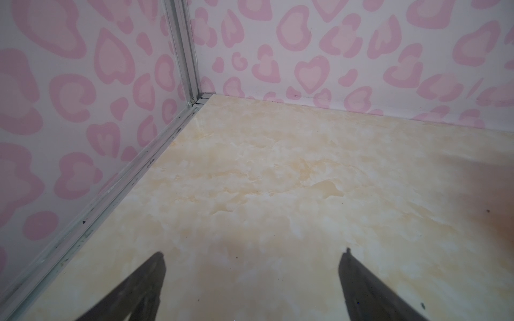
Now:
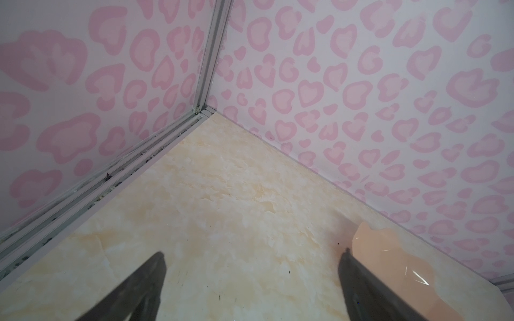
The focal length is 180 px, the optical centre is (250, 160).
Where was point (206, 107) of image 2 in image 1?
[201, 95]
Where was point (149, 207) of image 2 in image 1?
[128, 257]
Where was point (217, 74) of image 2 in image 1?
[197, 44]
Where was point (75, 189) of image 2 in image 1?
[41, 259]
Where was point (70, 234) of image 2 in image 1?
out of view
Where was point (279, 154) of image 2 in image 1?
[314, 110]
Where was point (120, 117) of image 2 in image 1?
[69, 139]
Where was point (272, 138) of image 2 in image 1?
[297, 95]
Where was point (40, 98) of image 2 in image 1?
out of view
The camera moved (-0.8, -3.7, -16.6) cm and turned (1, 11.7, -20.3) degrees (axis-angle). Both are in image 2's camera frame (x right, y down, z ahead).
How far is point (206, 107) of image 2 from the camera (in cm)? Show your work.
In image 1: (201, 95)
Lens distortion: small
Without the rotation = (201, 95) rotated by (-1, -11.7, 20.3) degrees = (188, 74)
Disparity in y = 74 − 107 = -33 px
Pixels from centre = 74 − 160 = -86 px
Depth = (focal length × move down − pixels from centre × move ahead) ÷ disparity = (180 × (-3.7) − (-86) × (-16.6)) ÷ (-33) = (-666 − 1427.6) ÷ (-33) = -2093.6 ÷ (-33) = 63.4 cm
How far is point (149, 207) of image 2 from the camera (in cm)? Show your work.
In image 1: (128, 257)
Lens distortion: small, but non-square pixels can throw off triangulation
Depth by eye ≈ 32.0 cm
